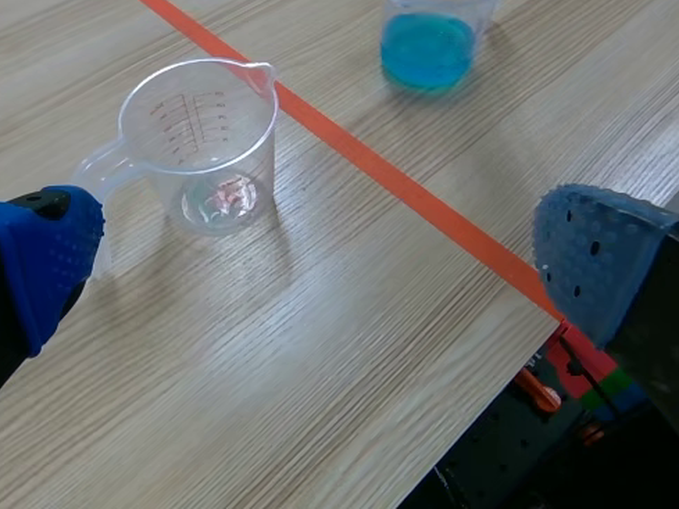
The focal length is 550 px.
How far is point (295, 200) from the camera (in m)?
0.381
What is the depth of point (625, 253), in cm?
8.7
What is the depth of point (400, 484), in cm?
26.9
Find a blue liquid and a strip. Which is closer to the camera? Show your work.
Blue liquid: pixel (426, 47), depth ≈ 40.5 cm
Strip: pixel (470, 237), depth ≈ 35.5 cm
Depths: 35.5 < 40.5
Closer: strip
